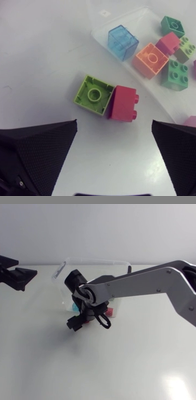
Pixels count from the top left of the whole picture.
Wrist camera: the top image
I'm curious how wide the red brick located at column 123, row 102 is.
Roughly 20 mm.
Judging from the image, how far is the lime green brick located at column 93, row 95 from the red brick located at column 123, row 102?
It's about 32 mm.
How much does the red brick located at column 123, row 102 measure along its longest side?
It's about 31 mm long.
